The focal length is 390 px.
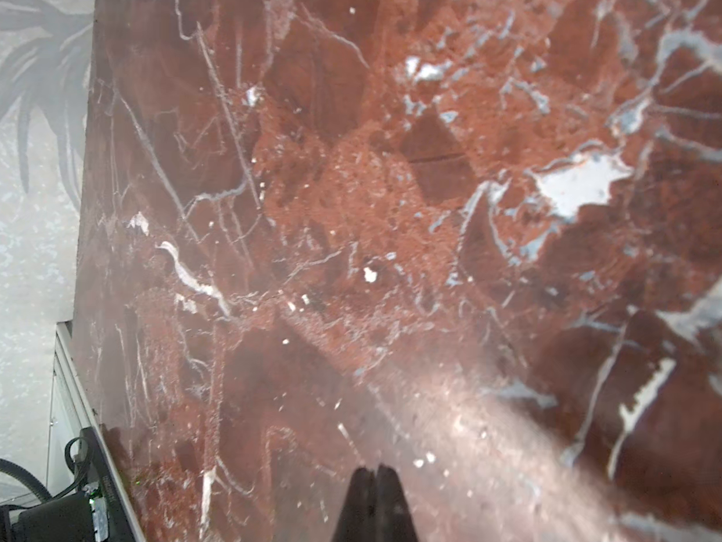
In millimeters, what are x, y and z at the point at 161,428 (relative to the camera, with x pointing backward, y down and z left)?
(-309, 113, 153)

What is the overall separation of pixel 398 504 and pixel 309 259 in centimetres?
11.5

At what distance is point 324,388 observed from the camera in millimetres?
174

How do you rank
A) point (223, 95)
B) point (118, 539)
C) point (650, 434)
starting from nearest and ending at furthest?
point (650, 434)
point (223, 95)
point (118, 539)

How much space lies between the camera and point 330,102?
6.59 inches

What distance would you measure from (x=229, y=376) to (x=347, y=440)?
100 millimetres

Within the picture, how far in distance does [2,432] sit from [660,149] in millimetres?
839

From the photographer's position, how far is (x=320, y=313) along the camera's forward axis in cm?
17.5

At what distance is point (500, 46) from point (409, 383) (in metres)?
0.107

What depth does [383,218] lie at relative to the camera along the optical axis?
148mm

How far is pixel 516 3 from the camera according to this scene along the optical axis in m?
0.111

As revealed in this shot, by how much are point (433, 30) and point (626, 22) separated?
2.33 inches

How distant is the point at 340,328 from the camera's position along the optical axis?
0.166 metres

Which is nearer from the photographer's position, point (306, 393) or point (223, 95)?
point (306, 393)

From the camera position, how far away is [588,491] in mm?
101

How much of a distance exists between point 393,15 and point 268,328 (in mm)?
144

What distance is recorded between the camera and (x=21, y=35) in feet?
1.539

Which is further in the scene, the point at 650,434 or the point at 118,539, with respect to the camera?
the point at 118,539

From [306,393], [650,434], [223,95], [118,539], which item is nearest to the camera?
[650,434]

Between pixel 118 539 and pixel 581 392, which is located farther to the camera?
pixel 118 539

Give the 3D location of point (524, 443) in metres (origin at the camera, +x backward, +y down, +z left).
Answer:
(-0.112, 0.046, -0.047)

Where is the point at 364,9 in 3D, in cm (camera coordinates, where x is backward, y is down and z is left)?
(-15.3, -9.7, -0.1)

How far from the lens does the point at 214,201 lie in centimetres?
24.4
